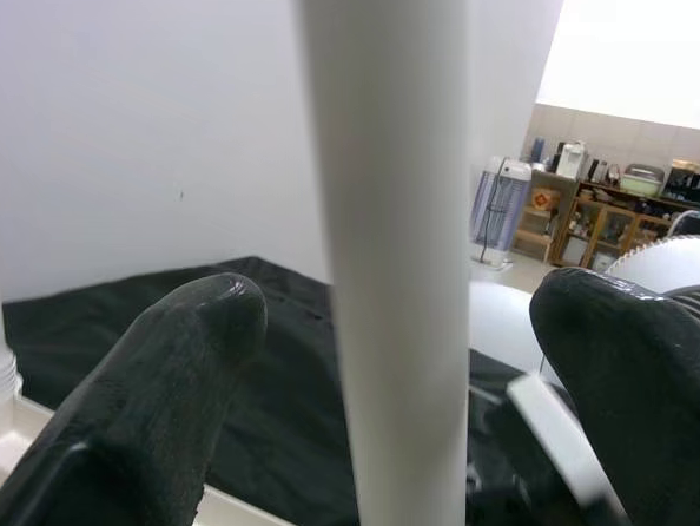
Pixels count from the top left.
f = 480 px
Tell me the distance between pixel (653, 335) and pixel (15, 387). Answer in centimetres.
=> 46
I want to know how far pixel (394, 106) is from pixel (179, 492). Answer in centimetres.
=> 6
Between pixel (237, 242) and pixel (202, 343), how far is it in centimetres?
=> 75
Camera-to-pixel (581, 287) range in centimetres?
=> 9
what is distance of pixel (179, 492) to the camera
Answer in centimetres.
=> 6
